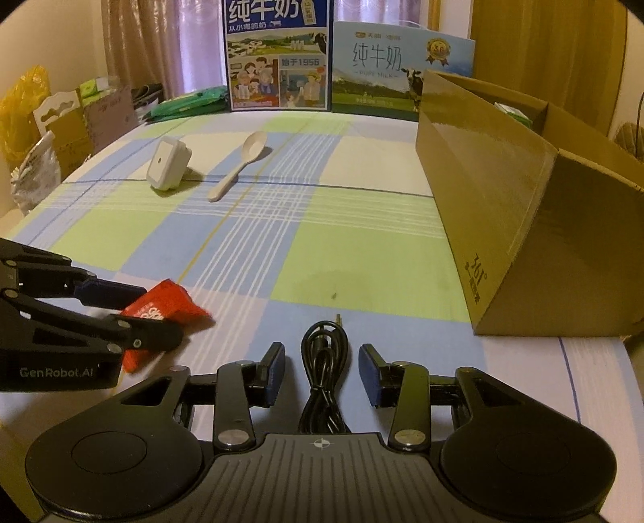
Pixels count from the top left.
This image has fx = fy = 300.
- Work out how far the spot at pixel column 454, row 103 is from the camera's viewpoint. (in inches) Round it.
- Approximately 8 in
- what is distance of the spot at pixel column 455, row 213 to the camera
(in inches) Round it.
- Approximately 9 in
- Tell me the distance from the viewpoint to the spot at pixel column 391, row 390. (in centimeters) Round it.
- Approximately 10 cm
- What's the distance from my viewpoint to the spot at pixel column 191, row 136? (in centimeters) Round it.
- Approximately 47 cm
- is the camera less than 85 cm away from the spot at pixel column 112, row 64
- No
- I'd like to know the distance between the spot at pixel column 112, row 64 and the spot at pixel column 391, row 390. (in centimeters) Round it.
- Approximately 222 cm
